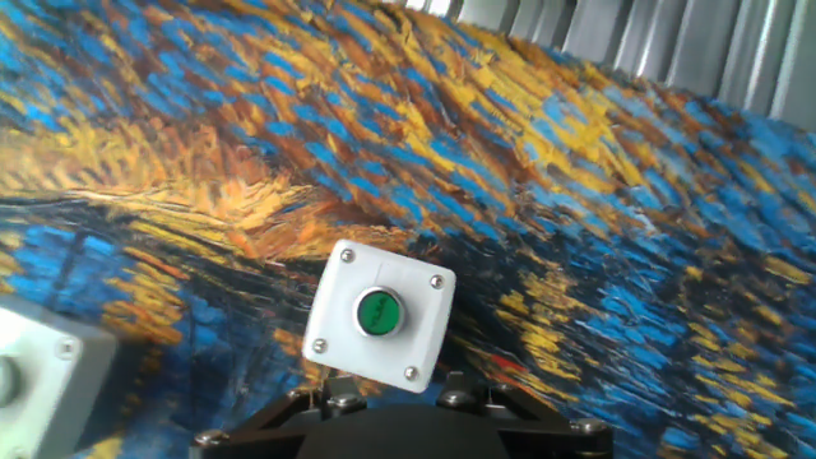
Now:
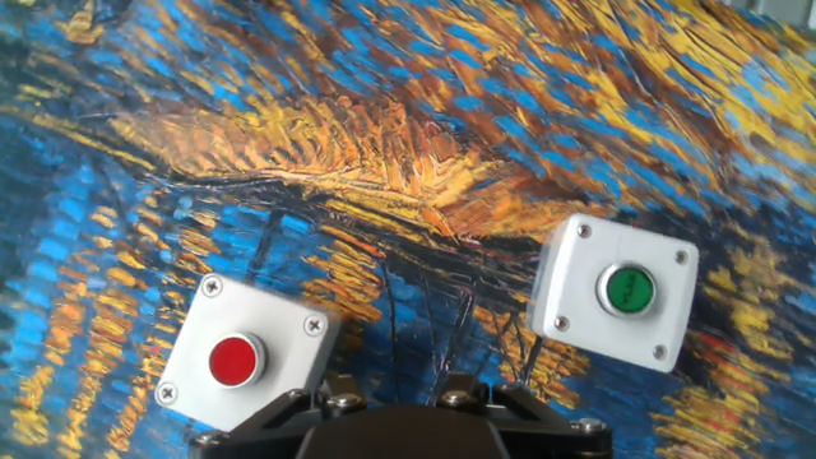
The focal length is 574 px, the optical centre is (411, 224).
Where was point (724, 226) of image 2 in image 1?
[518, 251]
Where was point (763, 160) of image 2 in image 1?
[558, 189]
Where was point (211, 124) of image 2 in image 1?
[20, 144]
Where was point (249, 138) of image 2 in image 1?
[58, 158]
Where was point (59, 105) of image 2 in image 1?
out of view
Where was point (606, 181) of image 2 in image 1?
[409, 207]
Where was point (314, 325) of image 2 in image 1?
[66, 349]
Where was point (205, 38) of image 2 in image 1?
[22, 59]
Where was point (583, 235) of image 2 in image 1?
[347, 259]
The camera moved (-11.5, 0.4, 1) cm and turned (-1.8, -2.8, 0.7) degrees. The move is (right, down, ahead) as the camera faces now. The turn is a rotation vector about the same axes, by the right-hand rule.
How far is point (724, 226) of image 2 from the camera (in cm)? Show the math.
Same point in image 1: (518, 251)
Lens distortion: small
Corrected for the turn = (518, 251) rotated by (1.8, 2.8, -0.7) degrees = (547, 232)
Parallax in x = 547 - 724 = -177 px
Pixels from centre = 547 - 411 = 136 px
Depth = (focal length × move right - pixels from centre × move ahead) / parallax = (574 × (-11.5) - 136 × 1) / (-177) = (-6601 - 136) / (-177) = -6737 / (-177) = 38.1 cm
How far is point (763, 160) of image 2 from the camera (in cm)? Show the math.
Same point in image 1: (558, 189)
Lens distortion: small
Corrected for the turn = (558, 189) rotated by (1.8, 2.8, -0.7) degrees = (588, 168)
Parallax in x = 588 - 763 = -175 px
Pixels from centre = 588 - 411 = 177 px
Depth = (focal length × move right - pixels from centre × move ahead) / parallax = (574 × (-11.5) - 177 × 1) / (-175) = (-6601 - 177) / (-175) = -6778 / (-175) = 38.7 cm
